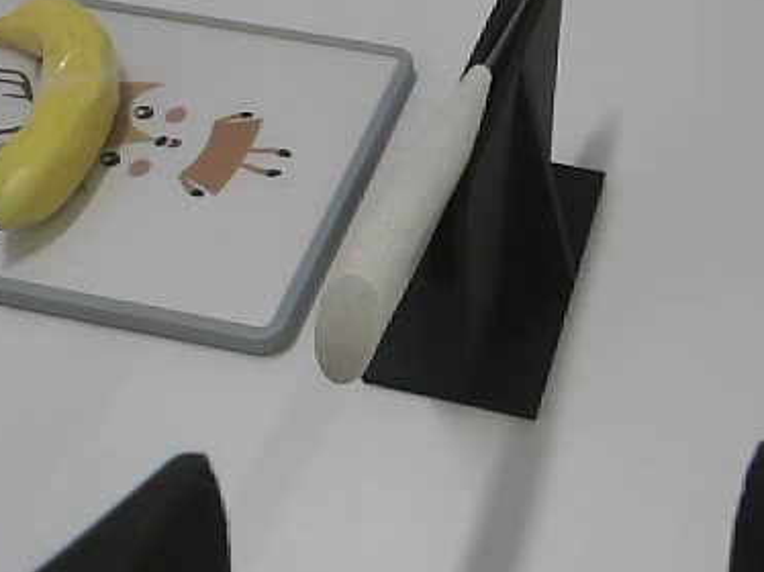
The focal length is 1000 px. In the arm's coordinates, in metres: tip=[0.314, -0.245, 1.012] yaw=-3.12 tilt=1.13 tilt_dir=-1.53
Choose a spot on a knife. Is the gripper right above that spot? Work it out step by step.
Knife: at (401, 237)
Spot straight below the gripper: below the image
Error right in the image ≈ -0.025 m
Error up in the image ≈ 0.144 m
Image right, in the arm's axes = (cos(yaw), sin(yaw)) = (cos(-3.12), sin(-3.12)) = (-1.000, -0.022)
Image up, in the arm's axes = (-sin(yaw), cos(yaw)) = (0.022, -1.000)
Move = error right · image right + error up · image up = -0.025 · (-1.000, -0.022) + 0.144 · (0.022, -1.000) = (0.028, -0.143) m
Goal = tip + move = (0.314, -0.245) + (0.028, -0.143) = (0.342, -0.388) m
Length of the move = √(0.028² + (-0.143)²) = 0.146 m
Lined up (within 0.02 m)? 0.146 ≥ 0.02, so no
